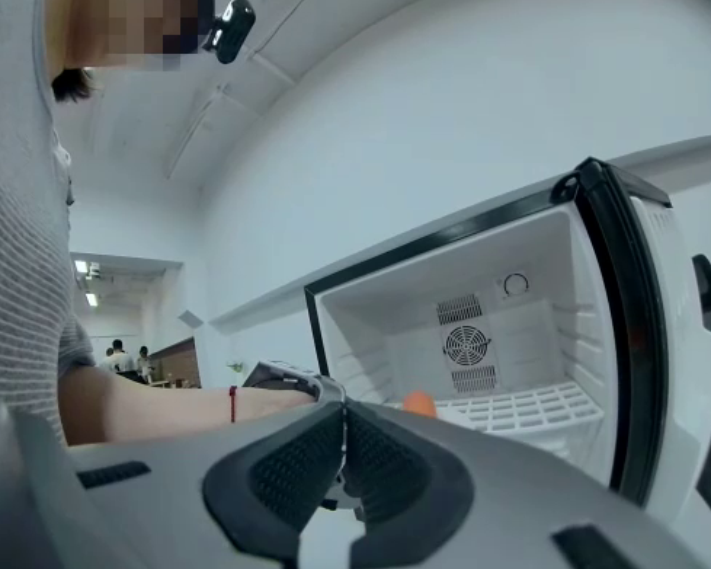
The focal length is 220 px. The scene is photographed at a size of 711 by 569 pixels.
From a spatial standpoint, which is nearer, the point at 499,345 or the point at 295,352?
the point at 499,345

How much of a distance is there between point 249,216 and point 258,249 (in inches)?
13.22

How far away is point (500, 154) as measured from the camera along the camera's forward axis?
71.2 cm

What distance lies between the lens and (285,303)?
1452mm

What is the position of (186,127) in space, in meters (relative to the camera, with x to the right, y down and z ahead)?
(-1.702, -1.666, 1.652)

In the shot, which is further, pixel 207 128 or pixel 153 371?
pixel 153 371

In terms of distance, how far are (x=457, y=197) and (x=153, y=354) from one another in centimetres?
479.6

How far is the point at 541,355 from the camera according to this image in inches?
13.30

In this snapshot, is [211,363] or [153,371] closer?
[211,363]

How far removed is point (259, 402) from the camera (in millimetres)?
163

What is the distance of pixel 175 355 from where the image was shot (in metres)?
2.435

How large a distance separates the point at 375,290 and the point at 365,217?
0.714 m

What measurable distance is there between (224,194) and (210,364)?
1.696 meters

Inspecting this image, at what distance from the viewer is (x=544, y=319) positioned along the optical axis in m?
0.341

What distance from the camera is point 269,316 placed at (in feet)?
5.057

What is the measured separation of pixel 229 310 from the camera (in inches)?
64.72

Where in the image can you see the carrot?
(416, 403)

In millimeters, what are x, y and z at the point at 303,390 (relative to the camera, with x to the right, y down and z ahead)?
(-51, 106, 200)
